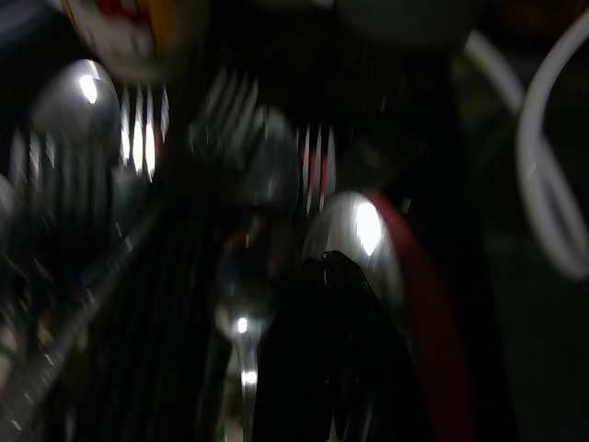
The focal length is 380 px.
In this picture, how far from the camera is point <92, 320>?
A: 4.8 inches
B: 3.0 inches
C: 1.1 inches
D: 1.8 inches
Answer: A
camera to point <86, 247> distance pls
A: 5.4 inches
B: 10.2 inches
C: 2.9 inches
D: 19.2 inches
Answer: A
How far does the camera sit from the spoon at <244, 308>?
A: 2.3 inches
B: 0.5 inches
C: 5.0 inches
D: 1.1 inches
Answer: C
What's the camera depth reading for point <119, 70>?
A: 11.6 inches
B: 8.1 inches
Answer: B
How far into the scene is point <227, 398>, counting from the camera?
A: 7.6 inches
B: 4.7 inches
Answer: B
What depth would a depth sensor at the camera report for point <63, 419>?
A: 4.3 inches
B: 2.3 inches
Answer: A
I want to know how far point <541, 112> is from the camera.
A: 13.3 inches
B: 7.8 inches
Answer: B
